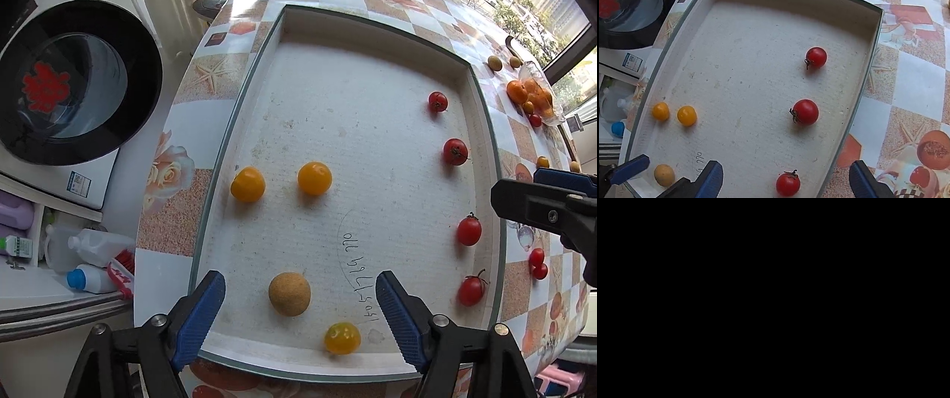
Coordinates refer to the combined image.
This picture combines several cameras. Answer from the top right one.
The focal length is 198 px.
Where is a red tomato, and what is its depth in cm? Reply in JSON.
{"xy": [788, 184], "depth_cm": 16.3}
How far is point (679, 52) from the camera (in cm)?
21.0
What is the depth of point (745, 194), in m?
0.18
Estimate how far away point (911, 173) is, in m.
0.16
